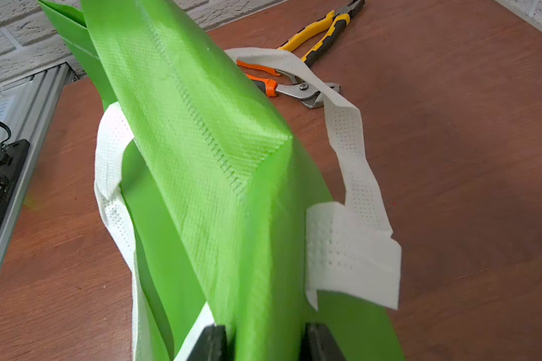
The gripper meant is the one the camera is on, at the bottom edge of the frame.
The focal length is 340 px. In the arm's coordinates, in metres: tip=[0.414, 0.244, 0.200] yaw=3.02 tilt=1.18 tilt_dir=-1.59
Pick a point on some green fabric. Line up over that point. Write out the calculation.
Green fabric: pixel (198, 110)
Going straight down, the gripper lands at: (269, 346)
Error right in the image ≈ -0.021 m
Error up in the image ≈ 0.068 m
Image right, in the arm's axes = (cos(yaw), sin(yaw)) = (cos(3.02), sin(3.02)) = (-0.993, 0.121)
Image up, in the arm's axes = (-sin(yaw), cos(yaw)) = (-0.121, -0.993)
Move = error right × image right + error up × image up = -0.021 × (-0.993, 0.121) + 0.068 × (-0.121, -0.993) = (0.013, -0.070) m
New position = tip + move = (0.414, 0.244) + (0.013, -0.070) = (0.427, 0.174) m
Distance to move = √(0.013² + (-0.070)²) = 0.071 m
Lined up before moving (within 0.02 m)? 0.071 ≥ 0.02, so no
